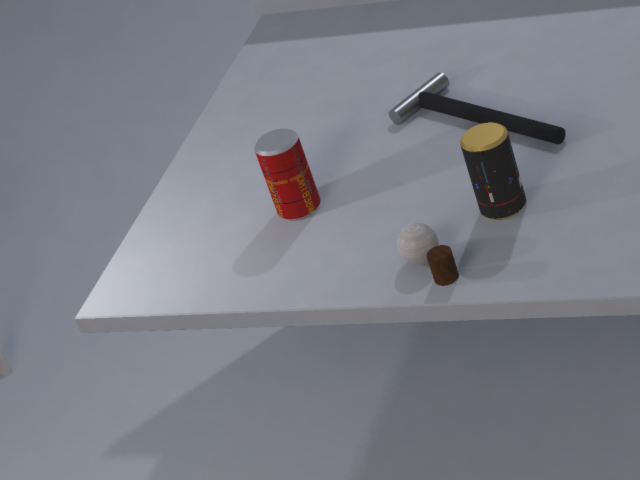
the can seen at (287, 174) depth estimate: 276 cm
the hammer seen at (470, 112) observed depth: 287 cm
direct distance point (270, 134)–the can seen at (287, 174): 7 cm
